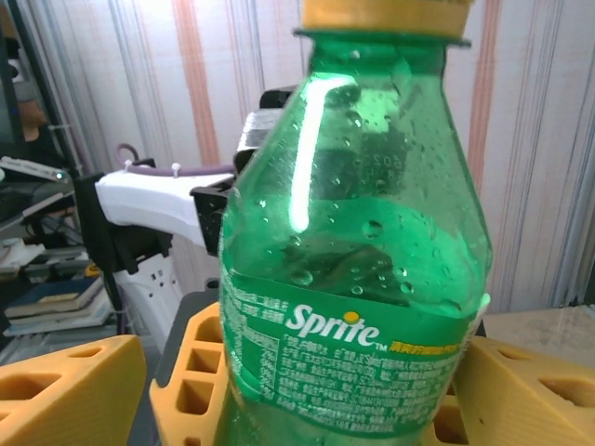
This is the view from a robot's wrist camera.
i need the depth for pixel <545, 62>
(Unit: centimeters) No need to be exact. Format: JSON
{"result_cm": 65}
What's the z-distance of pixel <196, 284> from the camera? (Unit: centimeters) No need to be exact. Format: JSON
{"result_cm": 81}
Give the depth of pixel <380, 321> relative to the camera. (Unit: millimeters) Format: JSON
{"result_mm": 70}
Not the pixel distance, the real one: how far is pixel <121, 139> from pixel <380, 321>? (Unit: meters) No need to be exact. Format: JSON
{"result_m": 0.74}
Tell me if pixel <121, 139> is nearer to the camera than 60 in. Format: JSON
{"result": true}
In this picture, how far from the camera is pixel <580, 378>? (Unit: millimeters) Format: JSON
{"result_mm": 70}
